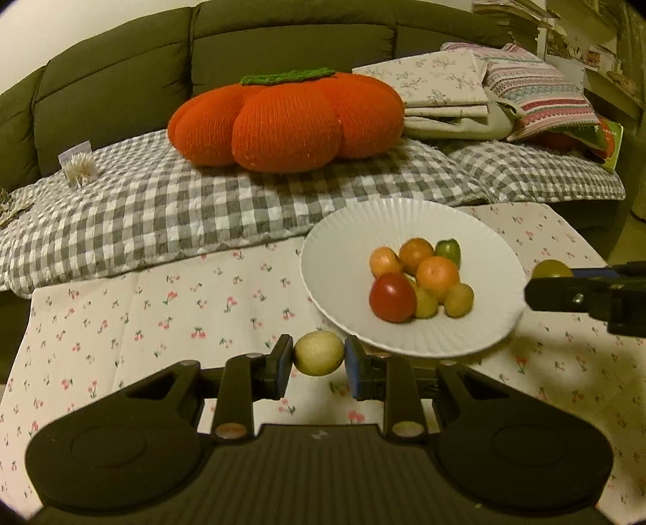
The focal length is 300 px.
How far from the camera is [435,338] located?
21.1 centimetres

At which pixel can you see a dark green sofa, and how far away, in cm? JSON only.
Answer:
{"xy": [121, 73], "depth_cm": 57.0}

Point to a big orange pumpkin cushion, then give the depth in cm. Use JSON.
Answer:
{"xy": [287, 125], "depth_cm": 30.0}

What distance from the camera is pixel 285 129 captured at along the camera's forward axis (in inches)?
11.84

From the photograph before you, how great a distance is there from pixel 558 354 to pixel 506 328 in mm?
90

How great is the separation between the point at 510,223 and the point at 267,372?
0.390 metres

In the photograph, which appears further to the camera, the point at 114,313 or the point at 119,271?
the point at 119,271

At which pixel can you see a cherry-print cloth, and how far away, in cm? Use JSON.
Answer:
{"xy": [162, 315], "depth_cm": 27.1}

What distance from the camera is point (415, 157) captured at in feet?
1.388

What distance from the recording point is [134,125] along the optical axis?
63.7cm

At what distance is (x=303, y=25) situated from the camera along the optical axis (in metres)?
0.621

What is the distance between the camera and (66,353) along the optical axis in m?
0.229

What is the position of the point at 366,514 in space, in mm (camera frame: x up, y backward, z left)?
(-41, -38, -8)

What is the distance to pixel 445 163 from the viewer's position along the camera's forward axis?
1.397ft

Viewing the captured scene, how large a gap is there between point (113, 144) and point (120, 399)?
0.809 m

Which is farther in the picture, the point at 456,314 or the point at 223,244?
the point at 223,244

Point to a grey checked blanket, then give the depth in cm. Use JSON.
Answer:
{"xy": [170, 210], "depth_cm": 32.6}

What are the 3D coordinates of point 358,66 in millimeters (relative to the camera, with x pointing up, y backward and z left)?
(560, -681, -108)

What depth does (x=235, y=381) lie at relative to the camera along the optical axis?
8.5 centimetres

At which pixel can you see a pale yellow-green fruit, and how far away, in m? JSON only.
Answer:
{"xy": [319, 353], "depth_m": 0.139}

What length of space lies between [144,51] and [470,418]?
98.8 cm

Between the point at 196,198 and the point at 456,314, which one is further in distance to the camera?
the point at 196,198

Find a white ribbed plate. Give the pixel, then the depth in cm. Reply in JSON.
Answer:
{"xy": [363, 234], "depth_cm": 31.9}
